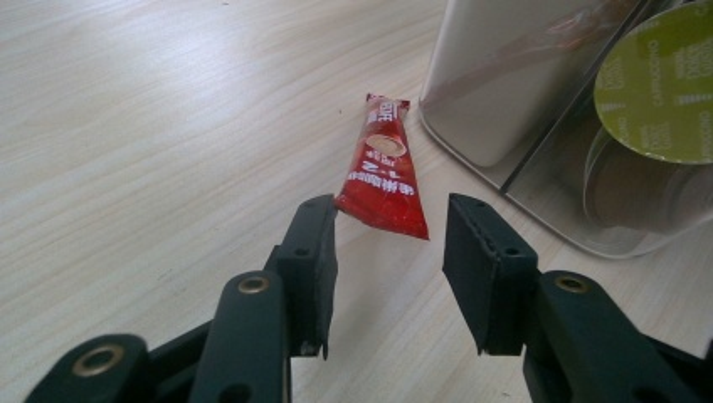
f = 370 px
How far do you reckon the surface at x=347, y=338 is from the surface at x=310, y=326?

Taking depth into account, the surface at x=347, y=338 and the surface at x=310, y=326 are 7.6 cm apart.

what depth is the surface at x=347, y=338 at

The distance from the camera to the surface at x=347, y=338 is 14.5 cm.

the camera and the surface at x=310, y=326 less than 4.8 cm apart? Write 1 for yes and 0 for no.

0

